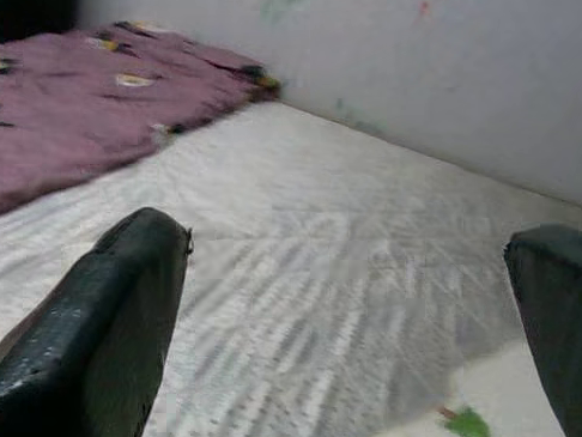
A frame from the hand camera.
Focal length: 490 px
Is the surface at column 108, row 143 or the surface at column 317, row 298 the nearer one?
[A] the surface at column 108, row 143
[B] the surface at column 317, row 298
B
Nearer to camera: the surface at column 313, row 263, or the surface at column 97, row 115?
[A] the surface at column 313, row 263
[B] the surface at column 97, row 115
A
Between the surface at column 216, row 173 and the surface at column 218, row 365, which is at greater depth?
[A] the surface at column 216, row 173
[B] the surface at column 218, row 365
A
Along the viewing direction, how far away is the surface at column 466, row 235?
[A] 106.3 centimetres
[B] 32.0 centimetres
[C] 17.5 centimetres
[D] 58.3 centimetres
A
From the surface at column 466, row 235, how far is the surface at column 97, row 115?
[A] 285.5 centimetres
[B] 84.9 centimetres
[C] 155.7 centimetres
B
